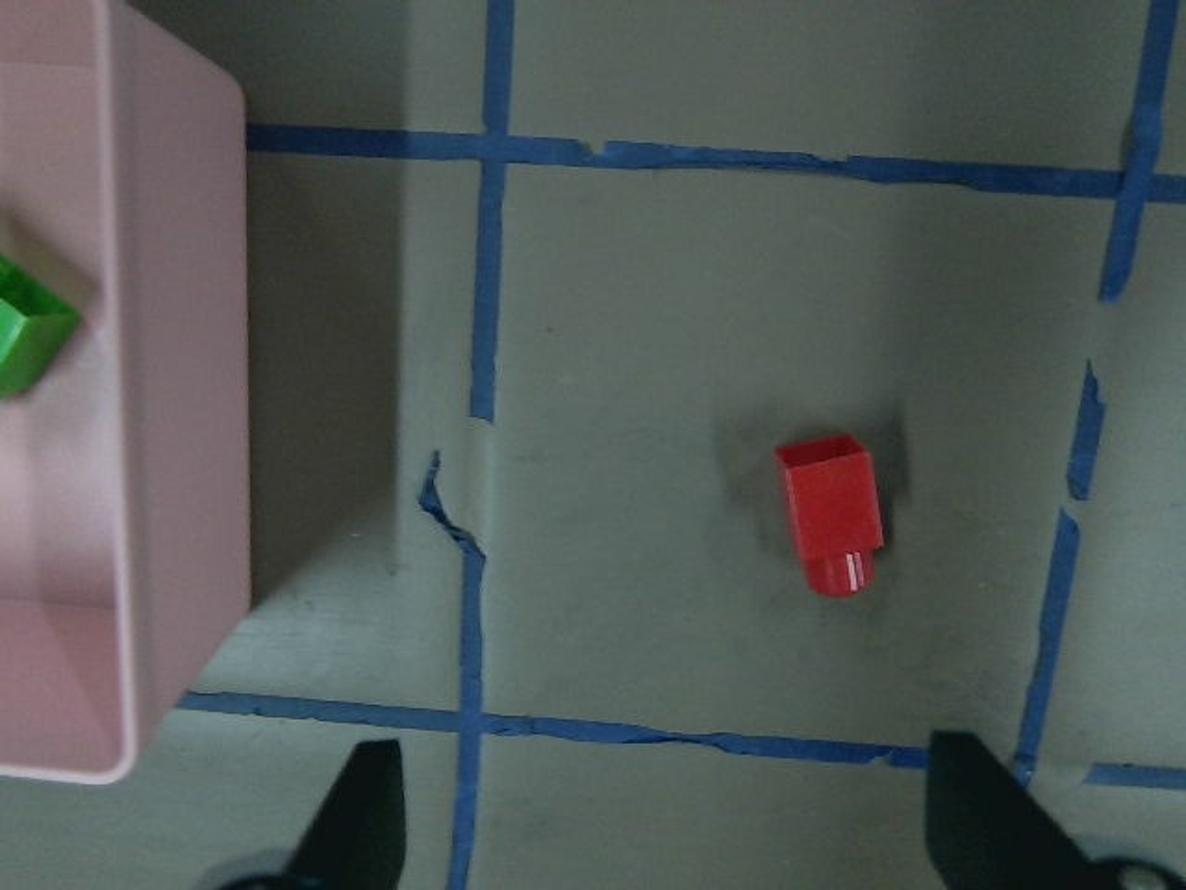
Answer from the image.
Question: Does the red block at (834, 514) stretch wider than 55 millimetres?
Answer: No

